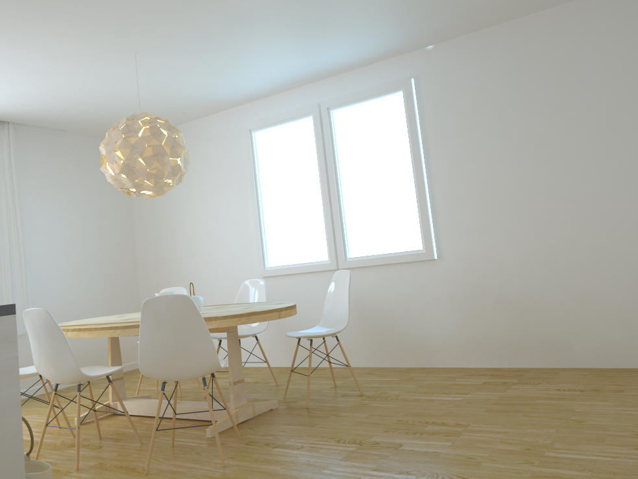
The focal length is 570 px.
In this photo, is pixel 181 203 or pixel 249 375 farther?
pixel 181 203

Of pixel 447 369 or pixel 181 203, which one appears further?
pixel 181 203

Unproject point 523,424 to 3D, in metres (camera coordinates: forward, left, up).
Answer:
(3.11, -1.09, -0.99)

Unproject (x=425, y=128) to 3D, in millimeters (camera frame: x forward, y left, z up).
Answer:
(4848, -911, 949)

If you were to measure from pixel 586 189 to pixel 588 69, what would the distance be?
0.88 m

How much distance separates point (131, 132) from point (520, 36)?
9.97ft

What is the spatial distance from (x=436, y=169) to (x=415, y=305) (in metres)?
1.18

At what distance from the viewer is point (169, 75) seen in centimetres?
483

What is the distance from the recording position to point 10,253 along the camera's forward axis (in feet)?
18.3

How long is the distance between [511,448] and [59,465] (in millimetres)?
2468

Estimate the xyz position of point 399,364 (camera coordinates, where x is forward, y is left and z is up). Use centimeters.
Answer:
(505, -70, -109)

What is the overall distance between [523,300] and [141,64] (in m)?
3.53

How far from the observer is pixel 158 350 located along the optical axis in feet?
9.93

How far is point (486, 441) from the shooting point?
2.93 meters

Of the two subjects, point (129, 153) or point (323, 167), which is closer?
point (129, 153)

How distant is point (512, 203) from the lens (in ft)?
14.7

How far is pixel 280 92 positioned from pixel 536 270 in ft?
9.66

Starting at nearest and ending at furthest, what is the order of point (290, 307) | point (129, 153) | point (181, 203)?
point (290, 307) → point (129, 153) → point (181, 203)

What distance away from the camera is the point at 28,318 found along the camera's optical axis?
3.35m

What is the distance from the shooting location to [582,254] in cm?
422

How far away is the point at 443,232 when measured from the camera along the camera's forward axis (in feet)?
15.7

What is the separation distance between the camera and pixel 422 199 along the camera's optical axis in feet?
15.9

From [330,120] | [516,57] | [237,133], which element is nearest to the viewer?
[516,57]
